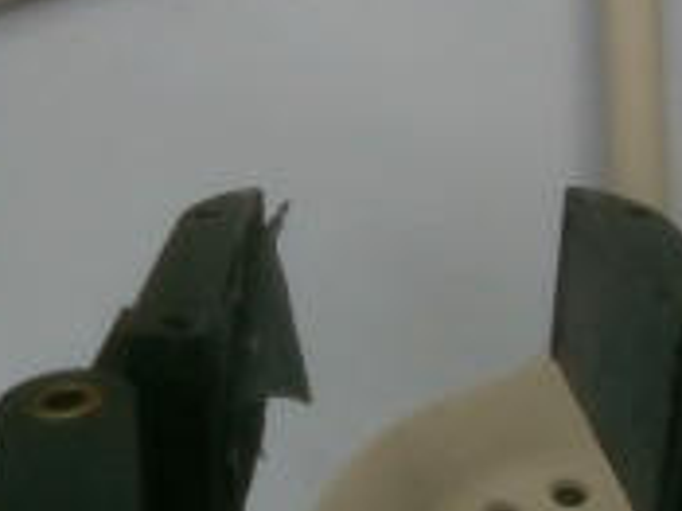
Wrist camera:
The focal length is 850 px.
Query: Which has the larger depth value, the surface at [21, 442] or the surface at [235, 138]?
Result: the surface at [235, 138]
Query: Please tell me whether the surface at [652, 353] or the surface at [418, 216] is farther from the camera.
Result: the surface at [418, 216]
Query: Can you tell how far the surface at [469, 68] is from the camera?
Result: 21.9 centimeters
